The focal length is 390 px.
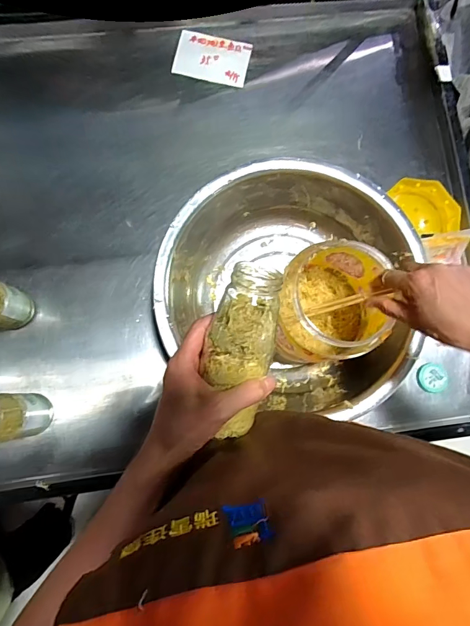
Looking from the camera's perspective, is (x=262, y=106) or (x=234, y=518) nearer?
(x=234, y=518)

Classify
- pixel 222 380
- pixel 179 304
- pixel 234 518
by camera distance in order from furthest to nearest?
1. pixel 179 304
2. pixel 222 380
3. pixel 234 518

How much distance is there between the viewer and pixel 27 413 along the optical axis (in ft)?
1.773

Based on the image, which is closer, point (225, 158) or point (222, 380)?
point (222, 380)

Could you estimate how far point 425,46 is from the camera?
0.706 meters

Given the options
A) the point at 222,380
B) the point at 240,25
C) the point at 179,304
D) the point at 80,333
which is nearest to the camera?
the point at 222,380

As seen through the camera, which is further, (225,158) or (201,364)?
(225,158)

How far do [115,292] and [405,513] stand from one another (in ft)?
1.861

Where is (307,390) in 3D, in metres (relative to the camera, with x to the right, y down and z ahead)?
(0.119, 0.127, 0.635)

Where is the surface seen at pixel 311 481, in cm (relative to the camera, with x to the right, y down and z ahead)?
(4.3, 9.6, 21.8)

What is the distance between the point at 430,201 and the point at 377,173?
0.106 meters

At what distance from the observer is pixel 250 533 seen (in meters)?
0.188

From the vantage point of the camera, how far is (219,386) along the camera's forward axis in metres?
0.341

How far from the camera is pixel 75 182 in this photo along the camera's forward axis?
0.661 meters

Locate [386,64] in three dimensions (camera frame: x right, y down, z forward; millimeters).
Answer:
(279, -457, 709)

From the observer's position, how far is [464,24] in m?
1.018

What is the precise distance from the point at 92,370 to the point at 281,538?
522 millimetres

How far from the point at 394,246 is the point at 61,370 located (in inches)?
22.28

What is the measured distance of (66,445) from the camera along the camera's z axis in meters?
0.626

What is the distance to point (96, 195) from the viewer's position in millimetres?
665

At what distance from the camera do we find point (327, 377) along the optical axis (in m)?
0.640

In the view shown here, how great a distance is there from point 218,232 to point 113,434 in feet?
1.224

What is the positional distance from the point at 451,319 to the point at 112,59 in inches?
27.74
